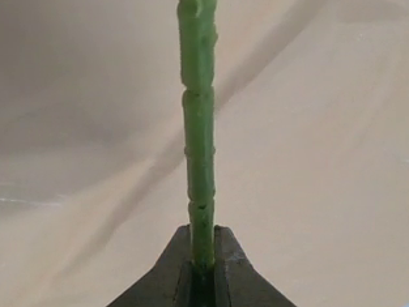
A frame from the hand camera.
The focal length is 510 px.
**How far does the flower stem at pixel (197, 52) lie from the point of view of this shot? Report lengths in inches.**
4.0

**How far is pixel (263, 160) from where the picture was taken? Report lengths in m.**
0.193

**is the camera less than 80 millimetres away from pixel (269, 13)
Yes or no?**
no

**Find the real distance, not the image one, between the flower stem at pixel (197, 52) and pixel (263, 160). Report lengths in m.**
0.098

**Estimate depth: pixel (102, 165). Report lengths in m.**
0.164

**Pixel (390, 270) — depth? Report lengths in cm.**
31.0

